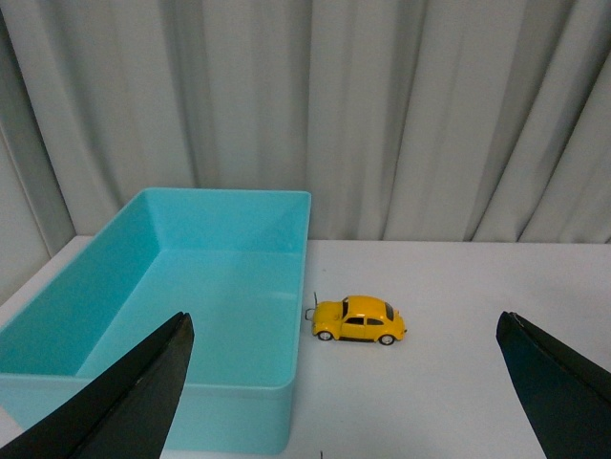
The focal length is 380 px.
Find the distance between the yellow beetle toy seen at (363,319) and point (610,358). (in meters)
0.29m
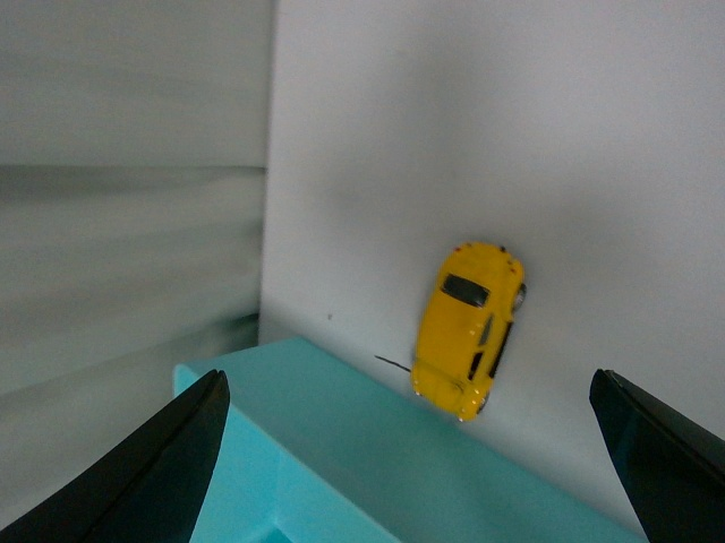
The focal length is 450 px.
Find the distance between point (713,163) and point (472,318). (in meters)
0.12m
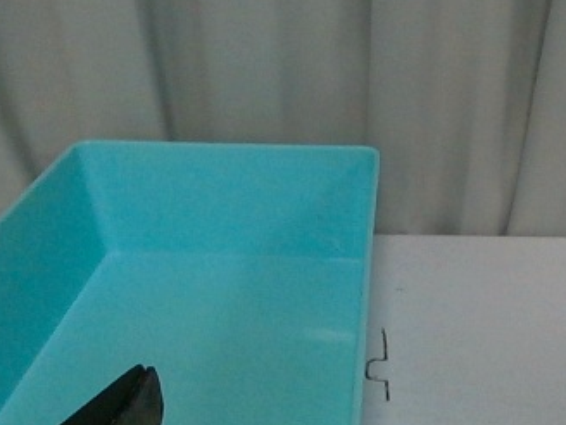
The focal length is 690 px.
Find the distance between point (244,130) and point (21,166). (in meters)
0.21m
